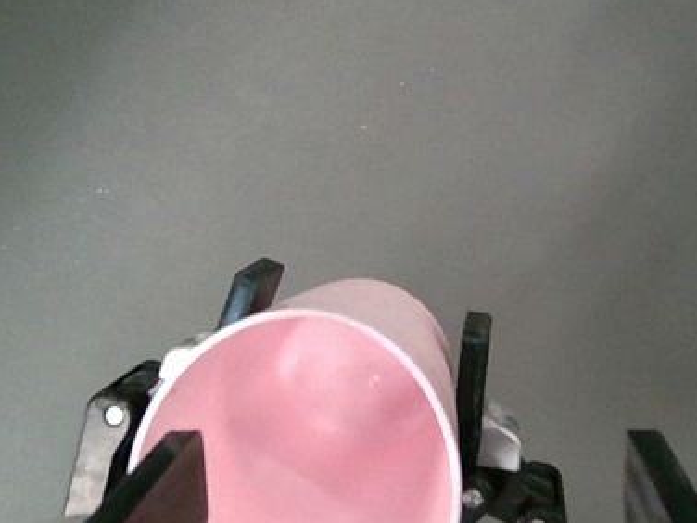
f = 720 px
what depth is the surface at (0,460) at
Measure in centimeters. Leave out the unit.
70.8
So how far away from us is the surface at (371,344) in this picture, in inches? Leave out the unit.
9.1
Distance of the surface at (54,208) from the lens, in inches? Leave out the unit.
22.9
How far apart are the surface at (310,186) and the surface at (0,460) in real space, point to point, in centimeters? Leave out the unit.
40.4
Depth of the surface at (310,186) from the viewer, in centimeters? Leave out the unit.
53.6
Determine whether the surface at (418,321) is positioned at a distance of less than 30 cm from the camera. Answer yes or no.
Yes.
